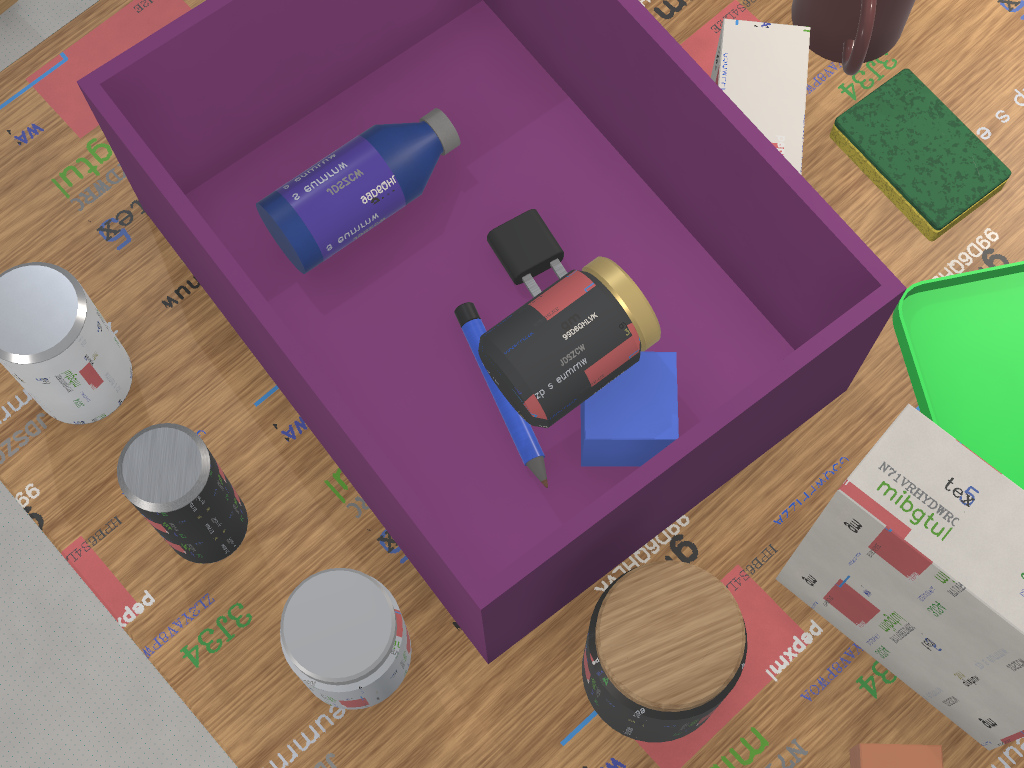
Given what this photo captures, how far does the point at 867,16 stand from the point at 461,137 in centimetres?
28.9

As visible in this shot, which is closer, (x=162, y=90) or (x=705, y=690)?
(x=705, y=690)

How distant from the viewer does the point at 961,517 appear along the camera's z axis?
0.774m

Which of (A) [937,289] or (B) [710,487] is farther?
(A) [937,289]

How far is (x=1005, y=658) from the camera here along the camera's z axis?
79.6cm

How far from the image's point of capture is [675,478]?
0.862 meters

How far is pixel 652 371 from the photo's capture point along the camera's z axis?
3.142 feet

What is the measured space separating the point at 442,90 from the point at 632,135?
0.150 metres

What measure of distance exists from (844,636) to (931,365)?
19.5 cm

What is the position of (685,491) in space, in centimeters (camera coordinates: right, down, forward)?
(10.5, 6.5, 92.0)

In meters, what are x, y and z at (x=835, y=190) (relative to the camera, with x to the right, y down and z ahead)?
(0.227, -0.135, 1.068)

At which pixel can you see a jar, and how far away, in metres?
[569, 341], 0.893 metres

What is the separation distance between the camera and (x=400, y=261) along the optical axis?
1049 mm

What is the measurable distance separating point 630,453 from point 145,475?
0.302 meters

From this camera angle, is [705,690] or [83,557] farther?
[83,557]

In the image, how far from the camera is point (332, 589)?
0.876m

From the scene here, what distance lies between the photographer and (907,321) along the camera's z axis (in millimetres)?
1031

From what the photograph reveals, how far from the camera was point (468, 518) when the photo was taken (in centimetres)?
98.7
